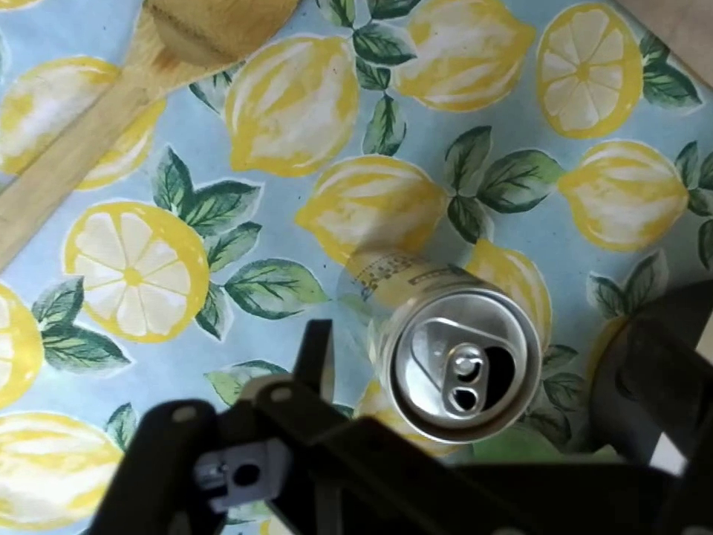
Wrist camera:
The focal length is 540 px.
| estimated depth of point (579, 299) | 35 cm |
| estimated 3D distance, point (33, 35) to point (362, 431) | 30 cm |
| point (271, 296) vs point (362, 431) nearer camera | Point (362, 431) |
